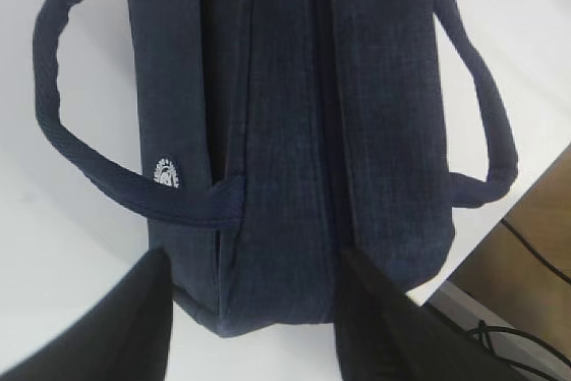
Question: Am I, at my fingertips, closer than 16 centimeters to the navy loop handle located at (215, 209)?
(1) No (2) Yes
Answer: 2

